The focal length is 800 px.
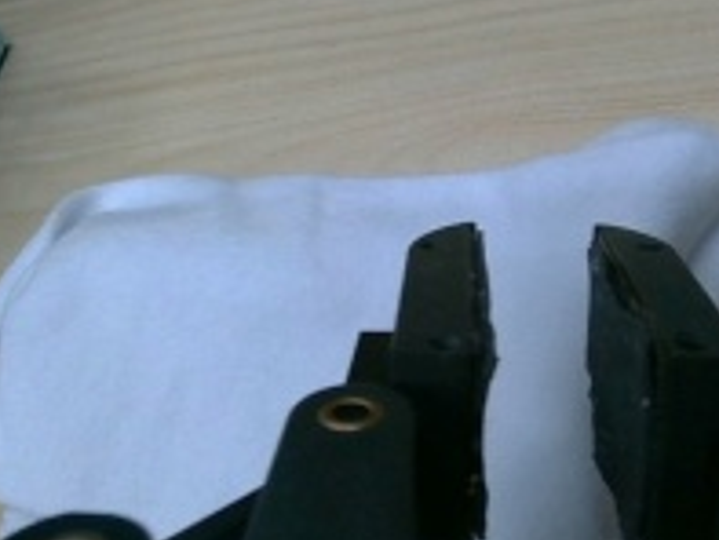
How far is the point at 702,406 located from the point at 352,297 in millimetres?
98

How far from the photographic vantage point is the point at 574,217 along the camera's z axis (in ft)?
0.46

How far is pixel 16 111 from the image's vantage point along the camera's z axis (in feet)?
0.86

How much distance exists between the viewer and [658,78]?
16.7cm

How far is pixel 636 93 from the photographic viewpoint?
0.549 feet

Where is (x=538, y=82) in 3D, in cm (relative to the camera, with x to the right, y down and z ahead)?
(4.2, -4.4, 18.0)

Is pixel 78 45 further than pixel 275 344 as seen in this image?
Yes

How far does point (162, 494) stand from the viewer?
15.3 centimetres

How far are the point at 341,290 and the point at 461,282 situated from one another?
77mm

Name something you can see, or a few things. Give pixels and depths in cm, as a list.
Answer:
- white sock [246,352]: 16.4 cm

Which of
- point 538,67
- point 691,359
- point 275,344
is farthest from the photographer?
point 538,67

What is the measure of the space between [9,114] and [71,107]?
0.03 metres

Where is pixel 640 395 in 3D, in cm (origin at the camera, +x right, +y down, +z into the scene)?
(2.8, 1.2, 7.6)

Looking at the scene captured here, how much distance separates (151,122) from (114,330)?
0.08 m

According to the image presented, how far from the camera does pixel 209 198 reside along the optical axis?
0.19m

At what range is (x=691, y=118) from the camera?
15.9 cm

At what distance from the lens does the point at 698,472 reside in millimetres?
71

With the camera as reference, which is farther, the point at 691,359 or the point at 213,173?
the point at 213,173
